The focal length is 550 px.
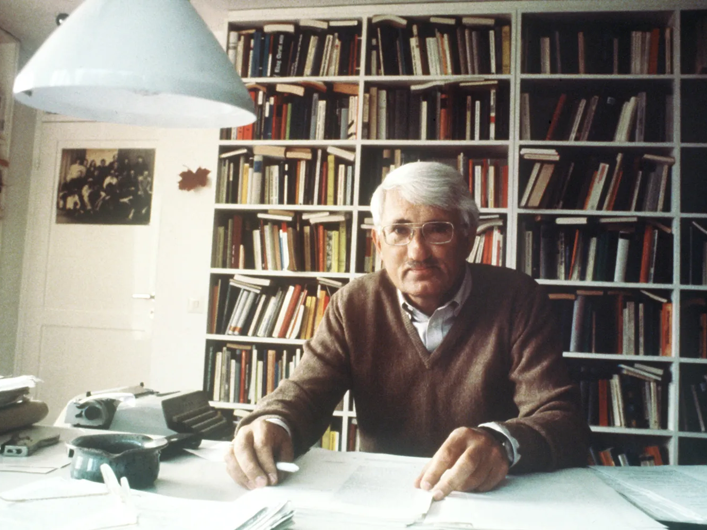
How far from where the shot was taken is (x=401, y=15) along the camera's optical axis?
2868 mm

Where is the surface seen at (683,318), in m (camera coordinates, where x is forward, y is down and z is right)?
(2.56, 0.25, 1.55)

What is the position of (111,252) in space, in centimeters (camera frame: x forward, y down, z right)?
(369, -9, -162)

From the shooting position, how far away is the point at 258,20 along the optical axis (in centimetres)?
301

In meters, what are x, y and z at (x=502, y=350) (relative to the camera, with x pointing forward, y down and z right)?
(1.38, 0.21, 0.37)

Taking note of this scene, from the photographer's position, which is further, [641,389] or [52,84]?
[641,389]

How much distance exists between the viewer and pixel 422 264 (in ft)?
4.60

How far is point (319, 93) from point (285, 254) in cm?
90

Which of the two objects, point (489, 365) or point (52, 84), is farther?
point (489, 365)

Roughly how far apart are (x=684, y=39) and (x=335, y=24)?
1.74 metres

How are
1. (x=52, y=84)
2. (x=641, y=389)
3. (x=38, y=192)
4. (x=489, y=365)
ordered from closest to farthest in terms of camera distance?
(x=52, y=84) < (x=489, y=365) < (x=641, y=389) < (x=38, y=192)

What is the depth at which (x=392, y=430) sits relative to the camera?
140cm

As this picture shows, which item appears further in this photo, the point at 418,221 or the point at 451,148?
the point at 451,148

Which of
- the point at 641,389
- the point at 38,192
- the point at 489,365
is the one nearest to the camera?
the point at 489,365

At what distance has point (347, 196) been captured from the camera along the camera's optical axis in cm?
284

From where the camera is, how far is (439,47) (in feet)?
9.26

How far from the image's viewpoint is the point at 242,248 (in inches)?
115

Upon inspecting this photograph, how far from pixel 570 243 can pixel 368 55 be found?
1.41 m

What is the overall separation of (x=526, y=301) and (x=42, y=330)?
348 centimetres

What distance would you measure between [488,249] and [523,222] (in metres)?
0.22

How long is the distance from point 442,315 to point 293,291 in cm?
154

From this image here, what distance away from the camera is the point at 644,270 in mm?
2596

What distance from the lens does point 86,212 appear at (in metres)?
3.74
